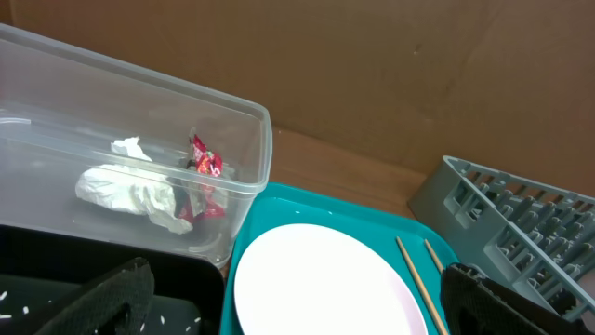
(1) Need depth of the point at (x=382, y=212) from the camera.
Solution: About 43.7 centimetres.
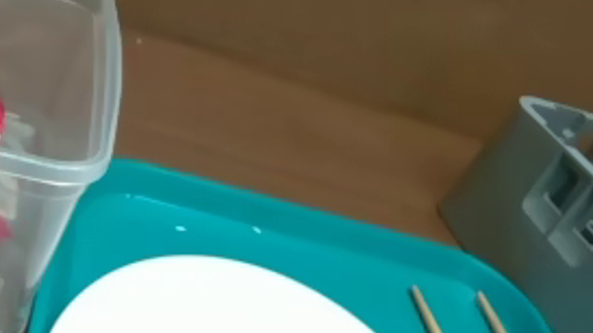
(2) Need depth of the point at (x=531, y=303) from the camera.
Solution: About 47.3 centimetres.
